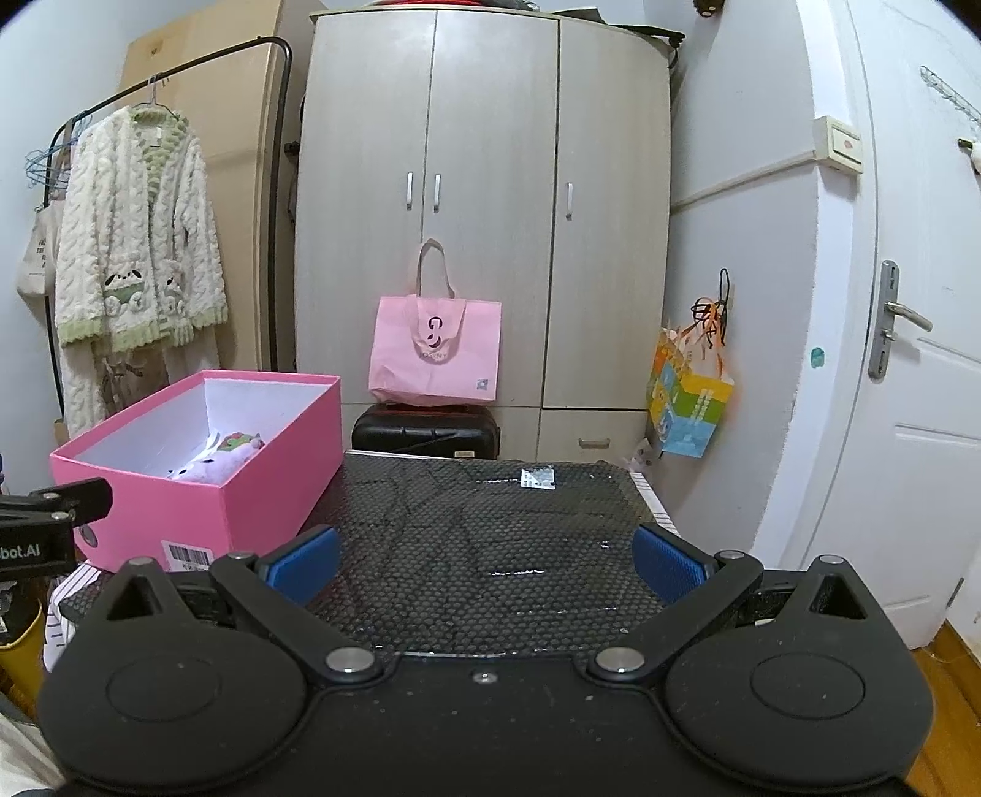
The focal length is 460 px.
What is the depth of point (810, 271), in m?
0.582
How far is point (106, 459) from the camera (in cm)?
32.2
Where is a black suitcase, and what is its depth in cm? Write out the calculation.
Position in the image: (465, 433)
Opposite edges: (353, 426), (499, 433)
Apparent size = sqrt((499 - 353)^2 + (433 - 426)^2) = 146 px
Physical size ≈ 34.3 cm
Depth = focal length * physical size / apparent size = 460 * 34.3 / 146 = 108.1 cm
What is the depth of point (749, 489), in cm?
80.0
